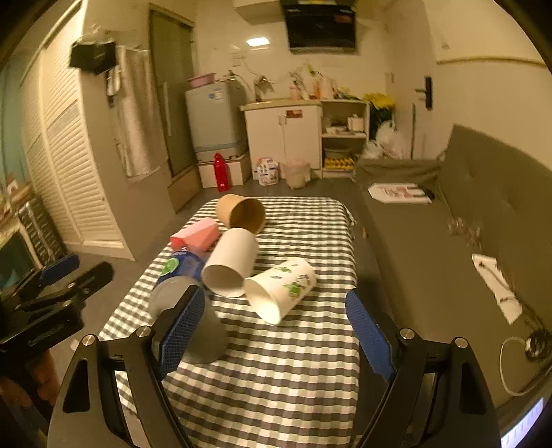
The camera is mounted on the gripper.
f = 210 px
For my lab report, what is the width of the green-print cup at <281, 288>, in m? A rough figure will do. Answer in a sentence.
A grasp on the green-print cup at <281, 288> requires a jaw opening of about 0.06 m.

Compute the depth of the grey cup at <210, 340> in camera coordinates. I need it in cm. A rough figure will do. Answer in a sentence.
Relative to the camera, the grey cup at <210, 340> sits at a depth of 21 cm.

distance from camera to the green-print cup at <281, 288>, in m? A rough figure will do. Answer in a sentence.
The range from the camera to the green-print cup at <281, 288> is 0.25 m.

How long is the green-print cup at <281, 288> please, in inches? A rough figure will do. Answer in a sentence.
The longest measurement of the green-print cup at <281, 288> is around 4 in.

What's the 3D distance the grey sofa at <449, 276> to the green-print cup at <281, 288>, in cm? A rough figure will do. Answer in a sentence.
The actual distance between the grey sofa at <449, 276> and the green-print cup at <281, 288> is close to 62 cm.

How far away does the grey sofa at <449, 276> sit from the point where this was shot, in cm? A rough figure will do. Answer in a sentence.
The camera is separated from the grey sofa at <449, 276> by 51 cm.

